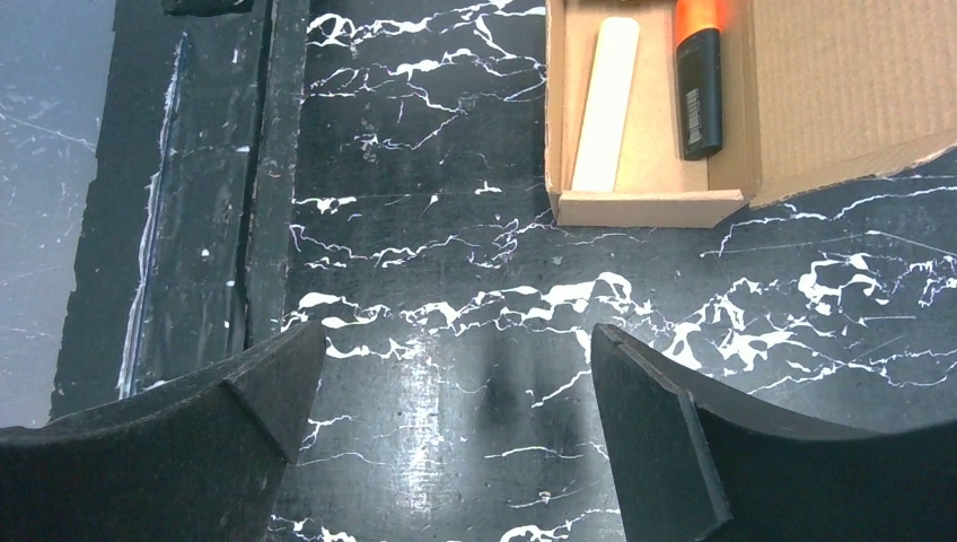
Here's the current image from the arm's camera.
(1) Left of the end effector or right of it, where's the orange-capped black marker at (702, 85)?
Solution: right
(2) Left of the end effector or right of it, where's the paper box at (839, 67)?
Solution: right
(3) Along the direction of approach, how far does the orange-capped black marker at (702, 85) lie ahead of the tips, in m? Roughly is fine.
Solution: 0.18 metres
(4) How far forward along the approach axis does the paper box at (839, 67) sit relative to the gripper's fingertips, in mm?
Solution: 122 millimetres
